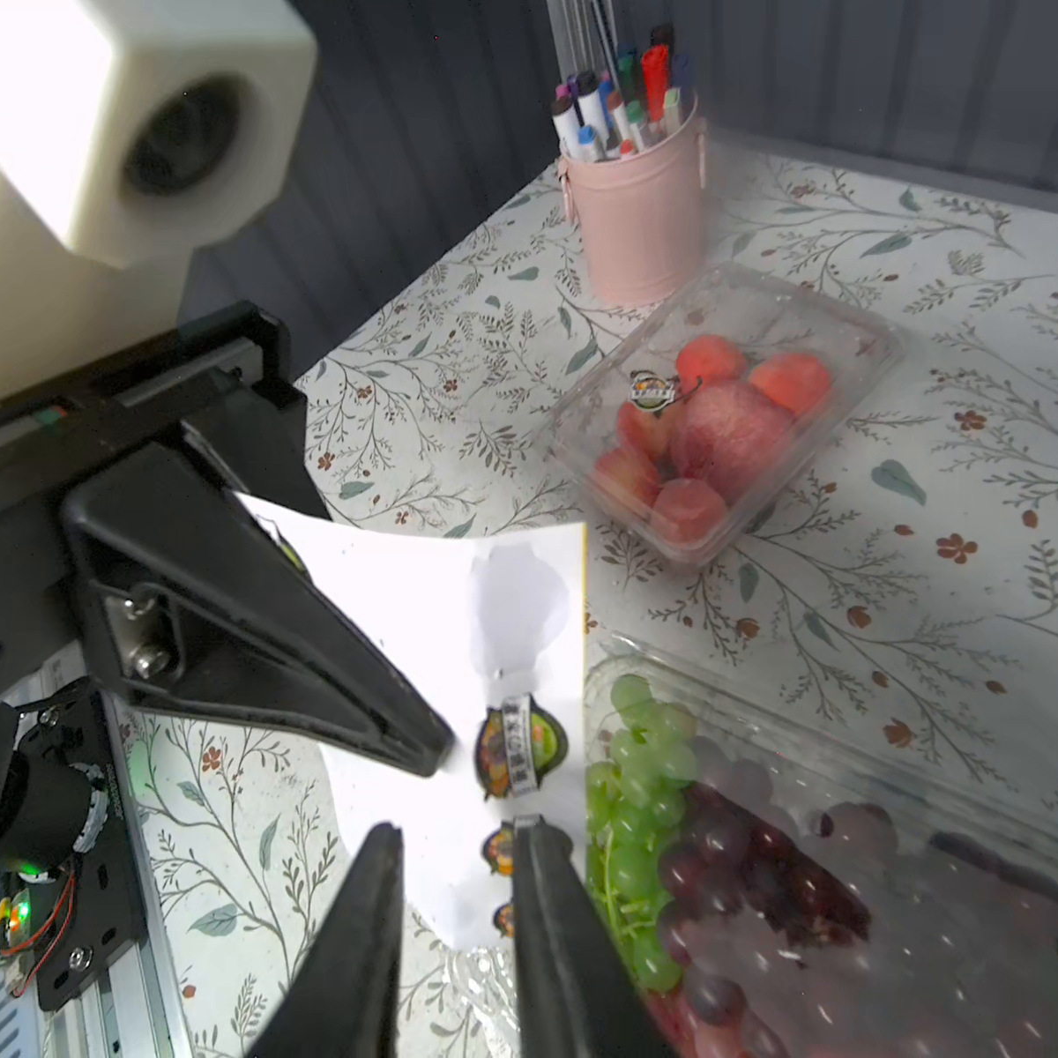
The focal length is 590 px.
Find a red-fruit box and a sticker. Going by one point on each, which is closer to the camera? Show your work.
Red-fruit box: pixel (689, 428), depth ≈ 32.3 cm
Sticker: pixel (524, 743), depth ≈ 10.3 cm
Comparison: 10.3 < 32.3
Closer to the camera: sticker
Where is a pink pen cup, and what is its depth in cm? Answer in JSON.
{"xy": [636, 200], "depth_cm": 42.0}
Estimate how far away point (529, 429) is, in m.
0.460
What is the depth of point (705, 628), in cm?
33.5
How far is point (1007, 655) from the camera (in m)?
0.278
